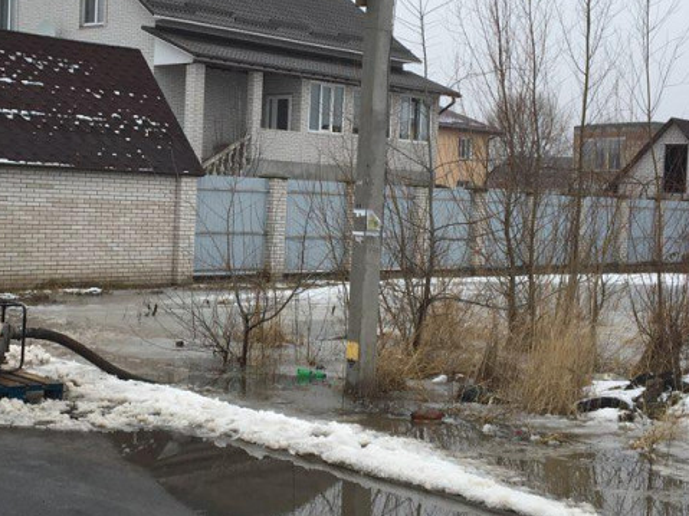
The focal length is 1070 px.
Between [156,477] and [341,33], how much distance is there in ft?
90.2

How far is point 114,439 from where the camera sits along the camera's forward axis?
25.7 feet

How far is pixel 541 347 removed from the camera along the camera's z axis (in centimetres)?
997

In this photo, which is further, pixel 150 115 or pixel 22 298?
pixel 150 115

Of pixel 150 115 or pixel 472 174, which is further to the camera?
pixel 150 115

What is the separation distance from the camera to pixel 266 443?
7883 millimetres

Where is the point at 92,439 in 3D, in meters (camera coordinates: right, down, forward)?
(-1.86, 1.34, 7.77)

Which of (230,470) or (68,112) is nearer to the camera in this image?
(230,470)

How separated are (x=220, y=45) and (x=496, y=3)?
1841cm

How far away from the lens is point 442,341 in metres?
11.4

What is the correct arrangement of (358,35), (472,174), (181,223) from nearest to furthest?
1. (472,174)
2. (181,223)
3. (358,35)

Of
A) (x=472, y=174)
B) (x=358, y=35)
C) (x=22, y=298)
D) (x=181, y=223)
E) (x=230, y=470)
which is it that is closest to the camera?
(x=230, y=470)

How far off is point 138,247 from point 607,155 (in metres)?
9.55

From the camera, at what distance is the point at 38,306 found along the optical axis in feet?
50.7

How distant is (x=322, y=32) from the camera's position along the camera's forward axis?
32218 millimetres

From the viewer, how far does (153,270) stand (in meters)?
19.1

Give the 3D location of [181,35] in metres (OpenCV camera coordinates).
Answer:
(-4.30, -5.91, 27.76)

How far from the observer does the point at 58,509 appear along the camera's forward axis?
19.6ft

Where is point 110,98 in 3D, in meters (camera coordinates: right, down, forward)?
(-4.36, -2.97, 19.44)

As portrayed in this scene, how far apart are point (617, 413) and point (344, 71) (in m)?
21.2

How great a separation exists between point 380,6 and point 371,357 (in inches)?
125

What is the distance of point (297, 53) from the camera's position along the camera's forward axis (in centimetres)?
3058

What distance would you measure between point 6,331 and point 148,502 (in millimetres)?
3324
